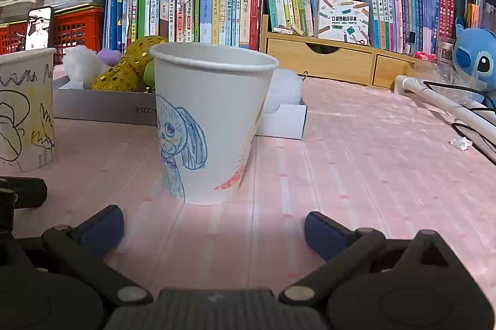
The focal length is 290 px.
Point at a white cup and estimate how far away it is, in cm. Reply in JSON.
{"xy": [210, 89], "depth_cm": 13.7}
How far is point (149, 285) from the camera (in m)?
0.115
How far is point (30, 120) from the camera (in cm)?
18.0
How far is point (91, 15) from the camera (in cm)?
55.6
